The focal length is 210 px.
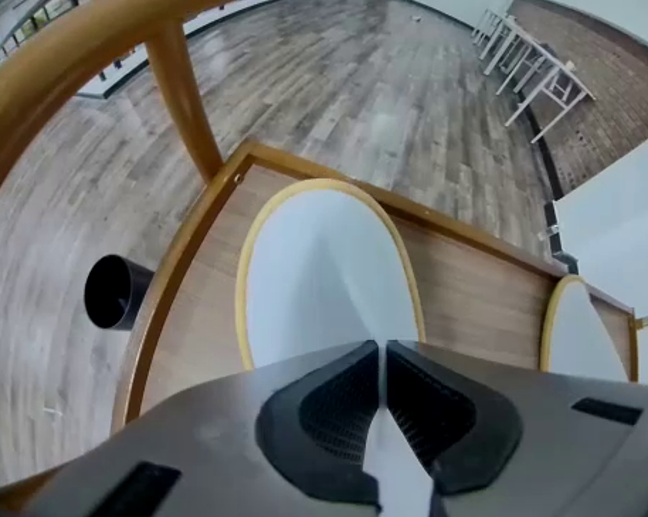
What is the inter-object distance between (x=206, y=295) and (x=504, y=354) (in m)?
0.225

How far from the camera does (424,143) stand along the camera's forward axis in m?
1.083

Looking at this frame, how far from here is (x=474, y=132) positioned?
1179 mm

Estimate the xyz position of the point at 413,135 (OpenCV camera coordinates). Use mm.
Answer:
(514, -753, 1097)

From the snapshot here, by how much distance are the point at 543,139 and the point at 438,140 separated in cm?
141.1

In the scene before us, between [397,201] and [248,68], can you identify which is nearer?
[397,201]

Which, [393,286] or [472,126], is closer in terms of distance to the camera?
[393,286]

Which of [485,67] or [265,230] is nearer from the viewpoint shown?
[265,230]

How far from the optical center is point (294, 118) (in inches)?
42.11

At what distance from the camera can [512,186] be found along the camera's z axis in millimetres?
1046

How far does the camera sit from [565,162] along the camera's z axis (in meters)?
0.954

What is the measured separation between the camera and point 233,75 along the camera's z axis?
3.880ft

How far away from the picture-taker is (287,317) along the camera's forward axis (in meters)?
0.121

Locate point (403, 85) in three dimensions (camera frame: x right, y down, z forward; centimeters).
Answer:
(54.7, -134.3, 127.7)

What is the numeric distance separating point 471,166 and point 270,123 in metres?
1.227

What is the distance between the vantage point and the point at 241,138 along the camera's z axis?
1.007 m

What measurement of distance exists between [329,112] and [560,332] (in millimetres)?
1363
